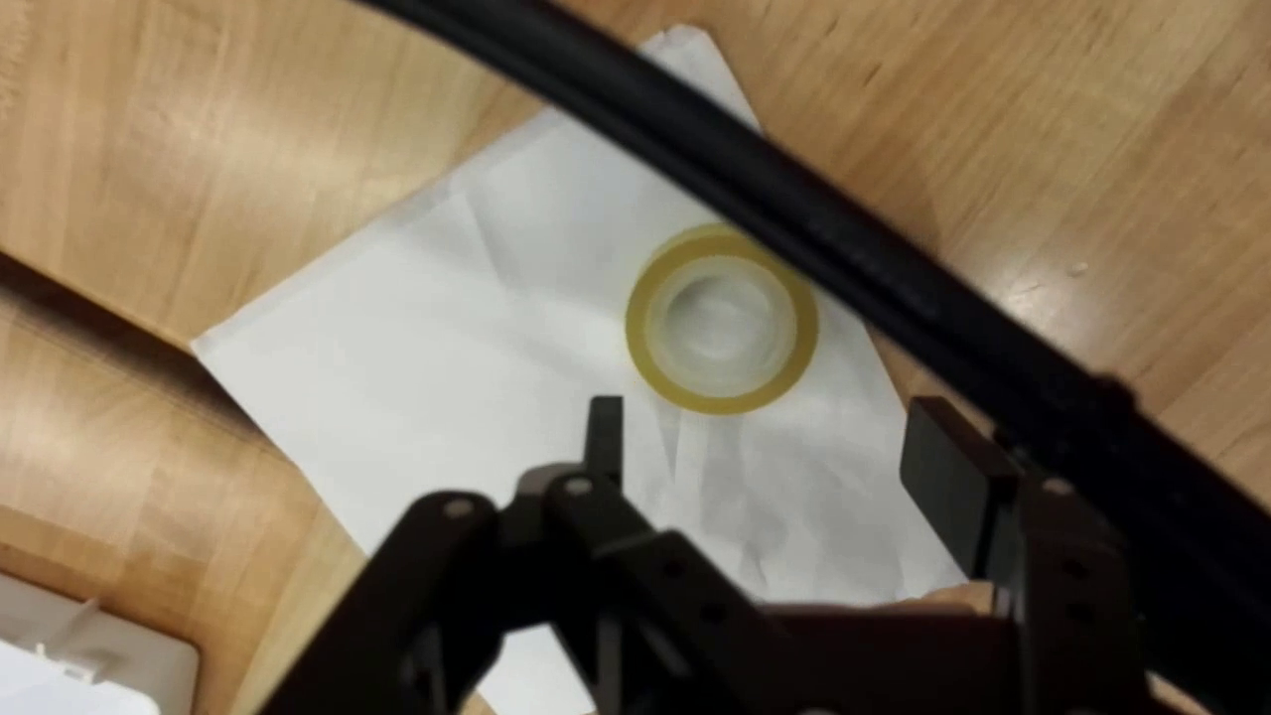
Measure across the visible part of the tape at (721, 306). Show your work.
True size ≈ 4.8 cm
Edge pixels: (642, 270), (794, 384)
Apparent size = √((794 − 642)² + (384 − 270)²) = 190 px
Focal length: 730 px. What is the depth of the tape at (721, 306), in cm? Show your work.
Depth = focal length × true size ÷ apparent size = 730 × 4.8 ÷ 190 = 18.4 cm
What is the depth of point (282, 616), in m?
0.249
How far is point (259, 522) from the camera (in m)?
0.234
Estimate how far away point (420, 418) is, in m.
0.211
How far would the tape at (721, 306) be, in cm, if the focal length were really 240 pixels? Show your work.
Depth = focal length × true size ÷ apparent size = 240 × 4.8 ÷ 190 = 6.1 cm
